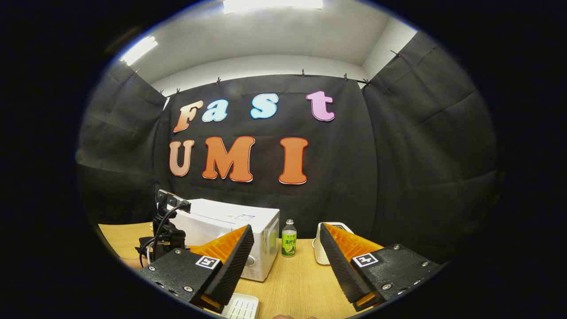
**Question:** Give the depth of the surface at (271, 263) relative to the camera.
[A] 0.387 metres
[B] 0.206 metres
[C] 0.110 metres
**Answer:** A

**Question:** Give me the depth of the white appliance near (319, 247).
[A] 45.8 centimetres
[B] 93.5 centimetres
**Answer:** A

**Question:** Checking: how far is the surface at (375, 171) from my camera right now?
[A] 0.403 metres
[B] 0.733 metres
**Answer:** B

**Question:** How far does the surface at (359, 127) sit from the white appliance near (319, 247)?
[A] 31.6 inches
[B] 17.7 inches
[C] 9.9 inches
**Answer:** A

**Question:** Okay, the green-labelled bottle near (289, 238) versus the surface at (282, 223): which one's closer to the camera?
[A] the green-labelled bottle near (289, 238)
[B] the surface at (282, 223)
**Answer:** A

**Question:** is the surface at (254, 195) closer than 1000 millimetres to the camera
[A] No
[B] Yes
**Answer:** B

